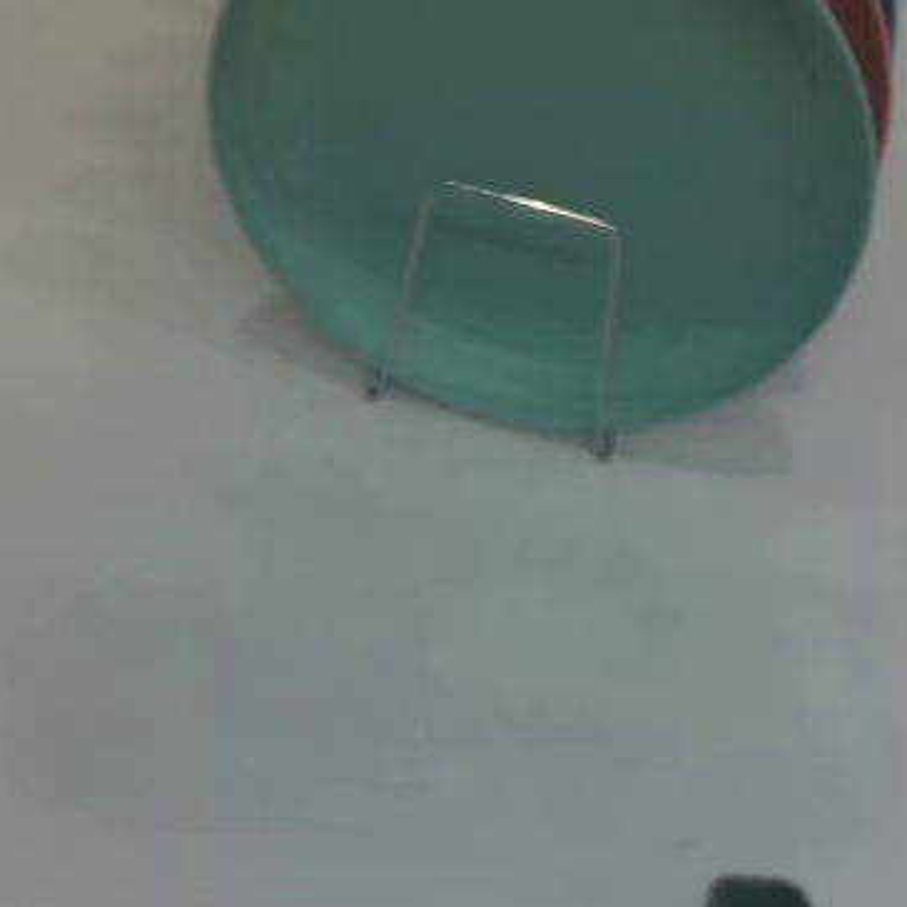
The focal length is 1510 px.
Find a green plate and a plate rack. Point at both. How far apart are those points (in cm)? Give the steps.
Green plate: at (551, 190), depth ≈ 51.0 cm
Plate rack: at (614, 320), depth ≈ 53.0 cm
Difference across the image ≈ 4.6 cm
Depth difference = 53.0 - 51.0 = 2.0 cm
Straight-line distance = sqrt(difference across the image^2 + depth difference^2) = sqrt(4.6^2 + 2.0^2) = 5.0 cm
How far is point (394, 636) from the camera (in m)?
0.490
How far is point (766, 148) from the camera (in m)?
0.478
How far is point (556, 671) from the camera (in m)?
0.489
